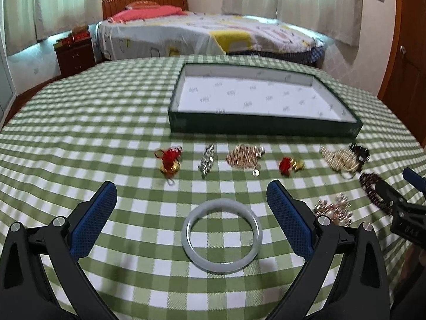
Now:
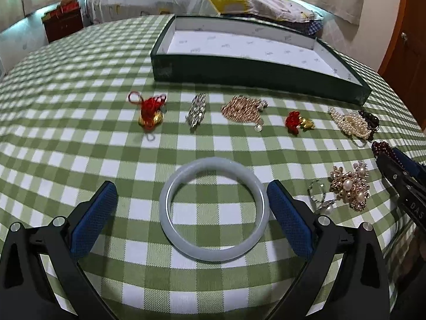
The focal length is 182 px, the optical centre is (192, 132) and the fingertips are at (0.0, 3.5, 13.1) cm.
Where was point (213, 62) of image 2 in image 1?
[220, 118]
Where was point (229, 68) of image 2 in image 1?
[233, 122]
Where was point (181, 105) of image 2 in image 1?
[194, 155]
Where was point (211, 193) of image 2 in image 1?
[218, 225]
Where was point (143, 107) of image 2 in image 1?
[164, 158]
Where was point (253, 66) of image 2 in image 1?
[253, 120]
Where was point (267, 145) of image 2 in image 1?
[263, 186]
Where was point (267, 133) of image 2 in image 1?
[263, 177]
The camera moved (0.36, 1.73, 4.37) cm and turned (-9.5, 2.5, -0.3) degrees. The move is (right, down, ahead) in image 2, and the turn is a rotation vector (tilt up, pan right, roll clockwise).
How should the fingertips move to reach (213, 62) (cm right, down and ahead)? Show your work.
In image 1: (220, 118)
Lens distortion: too large to triangulate
Estimated depth ≈ 17.8 cm
Right of the camera ≈ 2.2 cm
Down from the camera ≈ -7.2 cm
Offset = (right, down, depth) − fingertips = (2.2, -7.2, 17.8) − (0.0, 3.5, 13.1) = (2.2, -10.7, 4.7) cm
Between the fingers? no
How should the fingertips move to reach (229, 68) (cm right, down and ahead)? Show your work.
In image 1: (233, 122)
Lens distortion: too large to triangulate
Estimated depth ≈ 18.3 cm
Right of the camera ≈ 3.9 cm
Down from the camera ≈ -6.7 cm
Offset = (right, down, depth) − fingertips = (3.9, -6.7, 18.3) − (0.0, 3.5, 13.1) = (3.9, -10.2, 5.2) cm
Between the fingers? no
